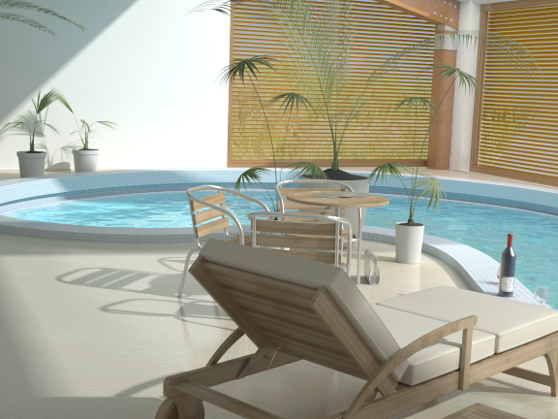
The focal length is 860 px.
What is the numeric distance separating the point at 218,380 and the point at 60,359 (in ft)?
4.52

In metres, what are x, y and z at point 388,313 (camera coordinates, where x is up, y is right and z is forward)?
(-0.48, 0.51, 3.96)

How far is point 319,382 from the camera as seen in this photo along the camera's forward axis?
4.28 meters

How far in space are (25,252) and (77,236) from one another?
2.21ft

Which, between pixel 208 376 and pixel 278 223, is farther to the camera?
pixel 278 223

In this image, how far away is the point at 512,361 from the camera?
3.81m

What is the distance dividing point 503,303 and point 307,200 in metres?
1.79

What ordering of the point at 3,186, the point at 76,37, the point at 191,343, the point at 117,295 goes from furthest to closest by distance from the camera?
the point at 76,37
the point at 3,186
the point at 117,295
the point at 191,343

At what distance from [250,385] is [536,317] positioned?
1.41 metres

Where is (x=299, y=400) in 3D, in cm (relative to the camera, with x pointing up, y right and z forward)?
(-90, 10, 404)

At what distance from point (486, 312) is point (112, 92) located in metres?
10.6

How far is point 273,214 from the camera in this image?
497 cm

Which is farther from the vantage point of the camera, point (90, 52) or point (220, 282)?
point (90, 52)

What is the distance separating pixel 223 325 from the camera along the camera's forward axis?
17.2ft

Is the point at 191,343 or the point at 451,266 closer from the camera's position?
the point at 191,343

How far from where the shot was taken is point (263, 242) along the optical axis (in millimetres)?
5120

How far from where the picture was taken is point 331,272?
290cm

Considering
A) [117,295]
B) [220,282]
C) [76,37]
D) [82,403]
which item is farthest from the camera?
[76,37]

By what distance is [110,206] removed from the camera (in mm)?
11773

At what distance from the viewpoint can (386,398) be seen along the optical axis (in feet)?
10.4

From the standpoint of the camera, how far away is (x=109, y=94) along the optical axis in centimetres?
1371

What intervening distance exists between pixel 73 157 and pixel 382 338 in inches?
441

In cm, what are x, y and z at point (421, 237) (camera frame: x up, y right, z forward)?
(-24, 122, 728)
